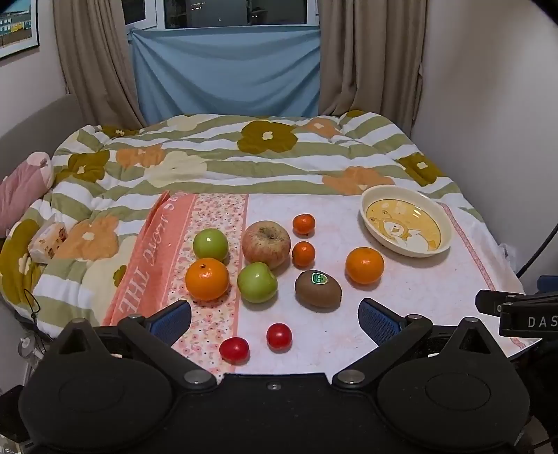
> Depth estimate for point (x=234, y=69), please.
Point (x=234, y=69) sits about 51.2 inches away.
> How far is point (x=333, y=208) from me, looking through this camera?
Approximately 19.8 inches.
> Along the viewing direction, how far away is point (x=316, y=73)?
Around 53.2 inches.
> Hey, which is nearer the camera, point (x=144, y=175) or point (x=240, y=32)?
point (x=144, y=175)
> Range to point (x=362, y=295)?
About 14.3 inches from the camera.
